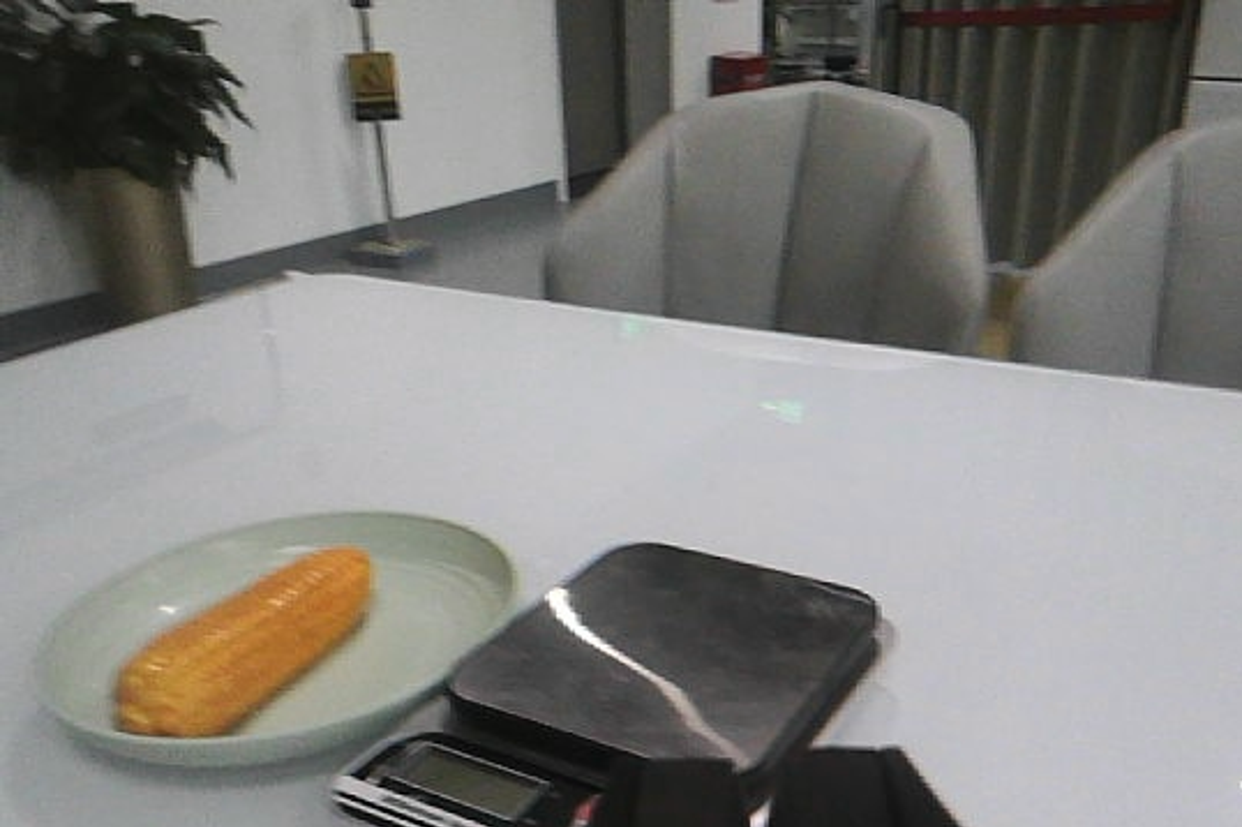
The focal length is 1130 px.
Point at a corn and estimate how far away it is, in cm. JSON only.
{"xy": [208, 671], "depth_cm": 44.2}
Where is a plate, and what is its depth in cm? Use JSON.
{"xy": [444, 583], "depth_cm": 56.0}
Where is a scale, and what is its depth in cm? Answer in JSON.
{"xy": [670, 652], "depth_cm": 44.8}
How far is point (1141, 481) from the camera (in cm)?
68.3
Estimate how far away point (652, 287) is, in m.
1.264
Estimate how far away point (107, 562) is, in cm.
61.1
